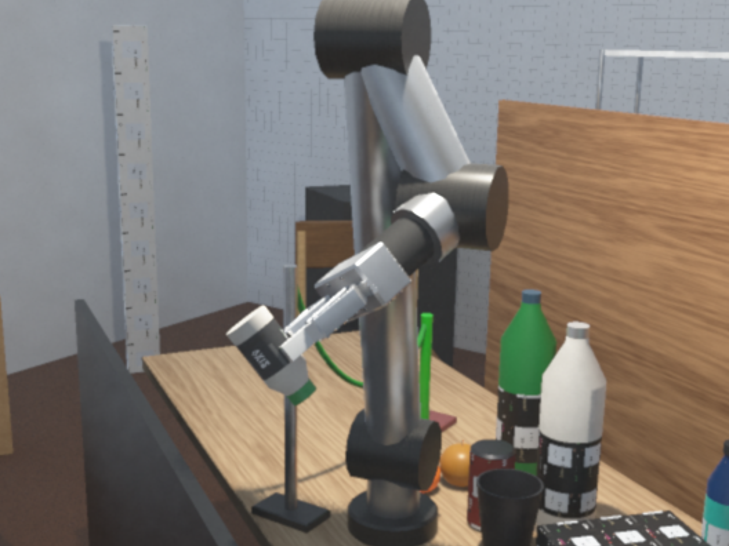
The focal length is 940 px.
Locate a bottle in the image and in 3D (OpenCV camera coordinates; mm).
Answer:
(570,432), at (284, 219, 1282)

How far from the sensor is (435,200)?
1.062 m

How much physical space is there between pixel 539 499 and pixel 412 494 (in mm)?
179

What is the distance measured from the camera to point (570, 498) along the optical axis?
51.33 inches

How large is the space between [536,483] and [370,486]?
232 millimetres

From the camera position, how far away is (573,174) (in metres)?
2.084

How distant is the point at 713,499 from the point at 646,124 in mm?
878

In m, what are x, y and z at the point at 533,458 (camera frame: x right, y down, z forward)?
(0.269, 0.295, 1.484)

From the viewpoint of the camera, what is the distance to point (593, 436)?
4.228 feet

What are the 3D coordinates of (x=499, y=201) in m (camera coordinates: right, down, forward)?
(0.157, -0.083, 1.092)

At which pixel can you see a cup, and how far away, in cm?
(507, 514), 124.1 cm

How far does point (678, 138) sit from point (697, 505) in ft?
2.336

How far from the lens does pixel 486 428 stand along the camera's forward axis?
1724mm

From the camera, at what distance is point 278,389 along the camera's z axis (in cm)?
95.3

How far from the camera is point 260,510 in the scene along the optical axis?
4.534 ft

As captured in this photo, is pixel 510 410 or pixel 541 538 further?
pixel 510 410

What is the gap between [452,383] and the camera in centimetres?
194.9
